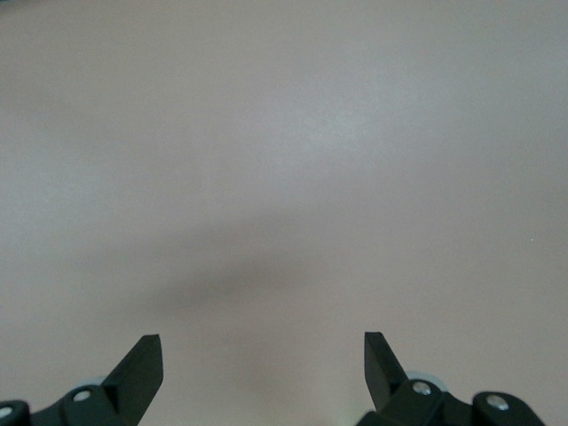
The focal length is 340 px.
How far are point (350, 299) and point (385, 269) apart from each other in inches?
3.40

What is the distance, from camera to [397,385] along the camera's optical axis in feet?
0.370

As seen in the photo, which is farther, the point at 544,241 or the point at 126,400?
the point at 544,241

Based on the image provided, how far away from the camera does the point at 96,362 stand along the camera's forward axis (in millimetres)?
660

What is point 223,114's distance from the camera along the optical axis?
0.602m

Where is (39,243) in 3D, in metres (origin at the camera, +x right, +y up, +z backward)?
(-0.460, -0.054, -0.634)

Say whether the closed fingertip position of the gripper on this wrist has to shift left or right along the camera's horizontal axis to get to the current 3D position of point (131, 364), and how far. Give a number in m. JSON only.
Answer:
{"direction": "left", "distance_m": 0.046}

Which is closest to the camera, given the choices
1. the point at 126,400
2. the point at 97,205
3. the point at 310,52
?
the point at 126,400

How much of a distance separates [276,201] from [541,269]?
19.86 inches

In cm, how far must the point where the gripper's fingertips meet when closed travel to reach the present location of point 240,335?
52.1

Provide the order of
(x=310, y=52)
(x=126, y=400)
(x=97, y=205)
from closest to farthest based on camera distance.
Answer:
(x=126, y=400) → (x=310, y=52) → (x=97, y=205)

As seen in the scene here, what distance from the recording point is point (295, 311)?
25.35 inches

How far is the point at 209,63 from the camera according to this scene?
0.591 meters

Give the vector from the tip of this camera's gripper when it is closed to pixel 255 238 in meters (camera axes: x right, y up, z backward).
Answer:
(-0.046, 0.016, -0.464)

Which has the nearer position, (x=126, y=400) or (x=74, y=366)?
(x=126, y=400)

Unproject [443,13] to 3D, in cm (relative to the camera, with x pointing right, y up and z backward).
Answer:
(26.5, 33.8, -57.3)

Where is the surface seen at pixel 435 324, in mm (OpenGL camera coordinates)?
(281, -207, -643)

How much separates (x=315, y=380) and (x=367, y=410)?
12.1 cm

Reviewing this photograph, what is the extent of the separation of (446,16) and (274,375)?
714 millimetres

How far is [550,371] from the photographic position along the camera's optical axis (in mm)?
652

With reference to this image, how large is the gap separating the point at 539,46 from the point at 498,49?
6.7 centimetres

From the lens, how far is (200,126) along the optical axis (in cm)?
60.5

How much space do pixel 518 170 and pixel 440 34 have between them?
276 mm

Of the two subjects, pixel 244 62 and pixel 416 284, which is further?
pixel 416 284

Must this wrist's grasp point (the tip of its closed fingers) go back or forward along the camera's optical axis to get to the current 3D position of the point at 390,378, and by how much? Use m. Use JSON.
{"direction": "back", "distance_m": 0.050}

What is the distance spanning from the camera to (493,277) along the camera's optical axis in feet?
2.069

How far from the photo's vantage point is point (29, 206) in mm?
626
